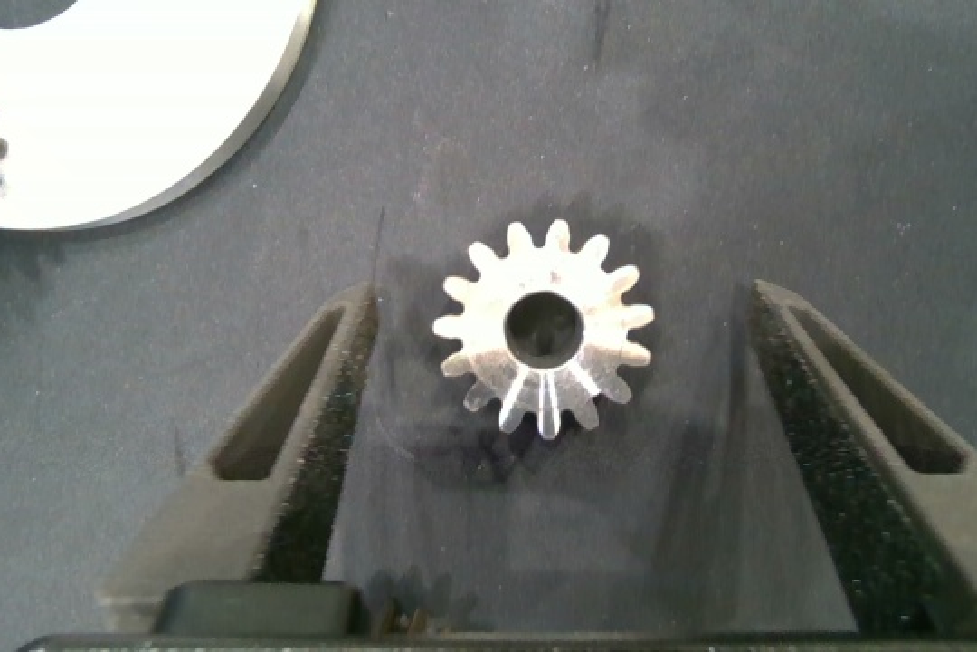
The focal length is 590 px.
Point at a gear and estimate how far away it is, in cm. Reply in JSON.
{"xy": [545, 323], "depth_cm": 13.3}
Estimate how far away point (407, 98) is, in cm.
13.4
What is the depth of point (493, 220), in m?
0.135
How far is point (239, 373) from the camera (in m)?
0.142
